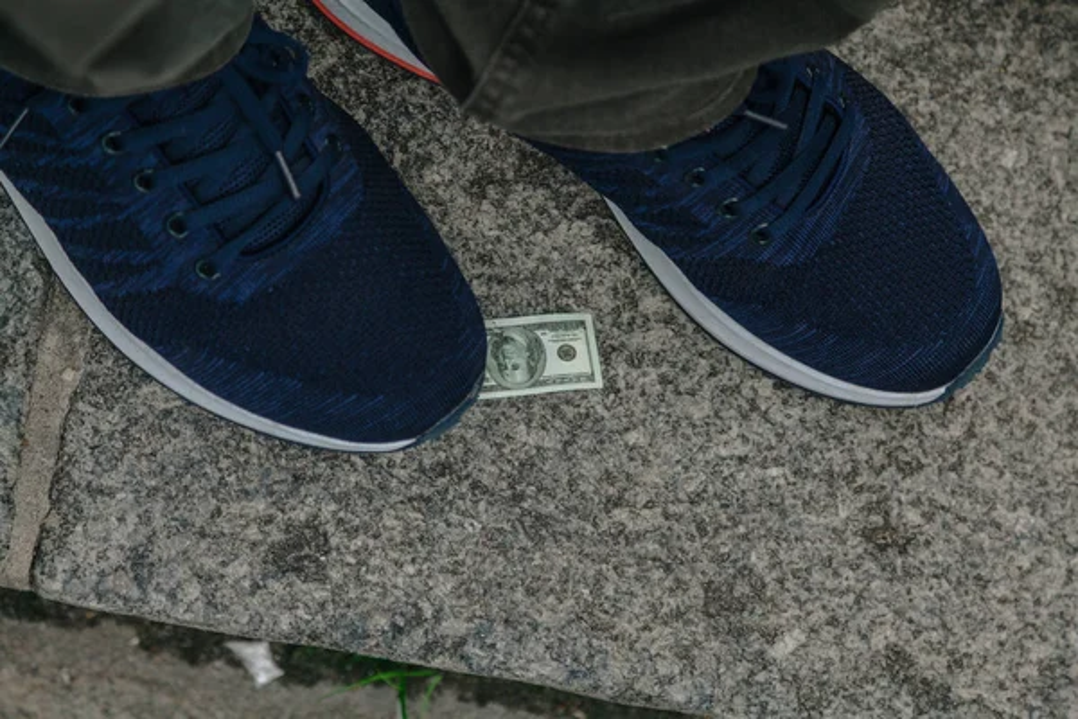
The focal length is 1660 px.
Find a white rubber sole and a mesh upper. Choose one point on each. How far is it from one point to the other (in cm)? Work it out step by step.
White rubber sole: at (751, 340), depth ≈ 62.1 cm
Mesh upper: at (839, 257), depth ≈ 59.5 cm
Difference across the image ≈ 4.1 cm
Depth difference = 62.1 - 59.5 = 2.6 cm
Straight-line distance = sqrt(difference across the image^2 + depth difference^2) = sqrt(4.1^2 + 2.6^2) = 4.9 cm
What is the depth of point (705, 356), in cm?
64.0
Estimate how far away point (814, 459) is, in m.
0.641
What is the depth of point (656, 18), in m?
0.489
